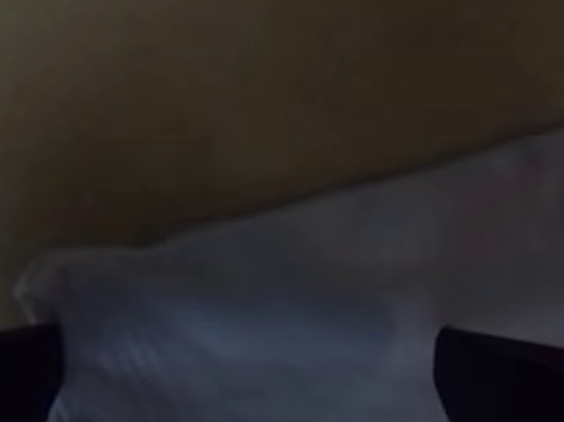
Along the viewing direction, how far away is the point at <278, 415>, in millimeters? 132 mm
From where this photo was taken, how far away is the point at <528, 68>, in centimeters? 17.3 cm
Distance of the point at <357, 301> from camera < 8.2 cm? no
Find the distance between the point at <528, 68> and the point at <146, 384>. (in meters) 0.127 m
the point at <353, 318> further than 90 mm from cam yes
